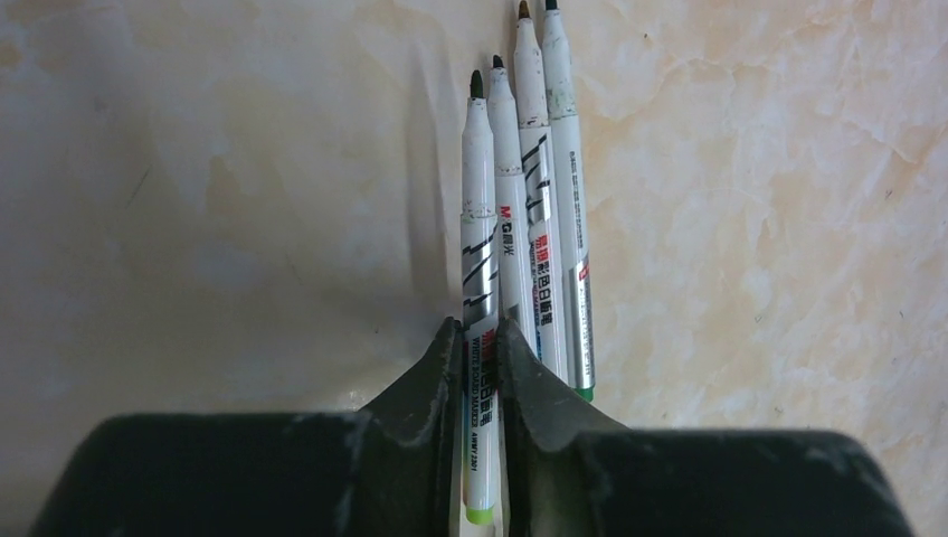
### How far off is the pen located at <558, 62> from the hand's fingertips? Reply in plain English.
The Euclidean distance from the gripper fingertips to the pen located at <558, 62> is 3.2 inches.

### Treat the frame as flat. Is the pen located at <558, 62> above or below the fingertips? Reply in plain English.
In the frame, the pen located at <558, 62> is above the fingertips.

